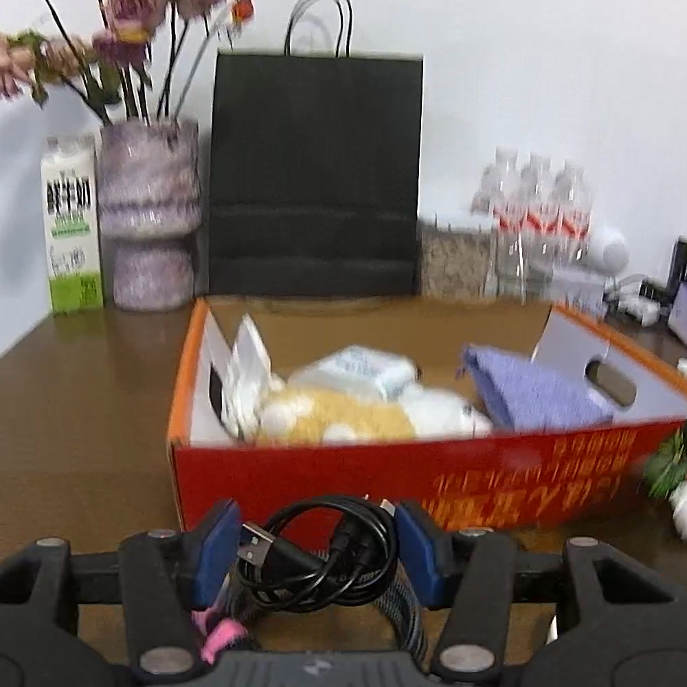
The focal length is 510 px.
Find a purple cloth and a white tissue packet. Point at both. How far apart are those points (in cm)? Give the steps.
Purple cloth: at (527, 397), depth ≈ 29.6 cm
White tissue packet: at (363, 372), depth ≈ 34.9 cm
Offset across the image ≈ 9.8 cm
Depth offset = 34.9 - 29.6 = 5.3 cm
Straight-line distance = sqrt(offset across the image^2 + depth offset^2) = sqrt(9.8^2 + 5.3^2) = 11.1 cm
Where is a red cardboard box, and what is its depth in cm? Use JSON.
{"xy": [503, 481], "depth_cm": 23.9}
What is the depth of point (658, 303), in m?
0.718
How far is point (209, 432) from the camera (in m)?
0.258
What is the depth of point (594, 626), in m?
0.061
